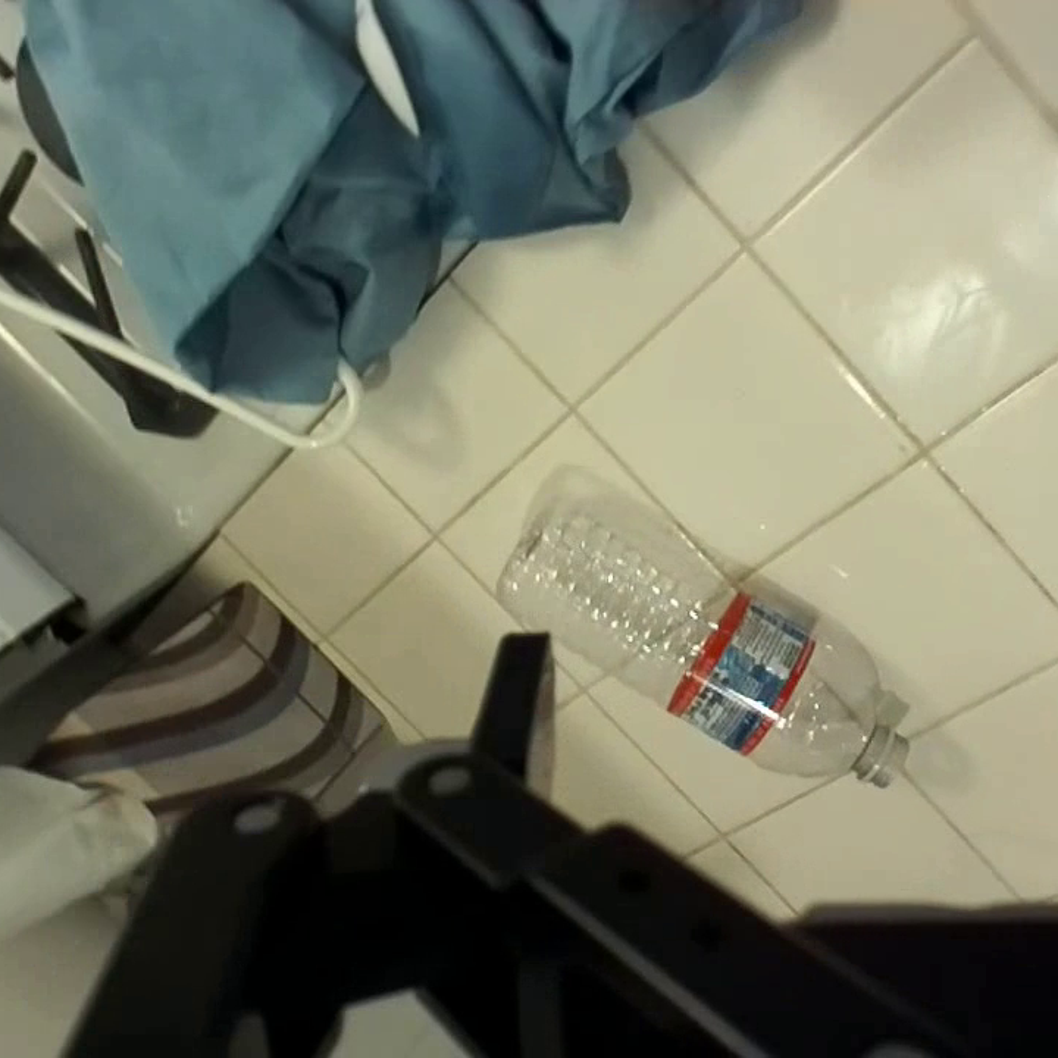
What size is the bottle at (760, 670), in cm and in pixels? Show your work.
Real size ≈ 20.7 cm
Opposite edges: (525, 530), (906, 758)
Size in pixels = √((906 − 525)² + (758 − 530)²) = 444 px
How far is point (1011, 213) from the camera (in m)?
0.392
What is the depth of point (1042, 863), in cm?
51.7
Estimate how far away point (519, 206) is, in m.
0.402
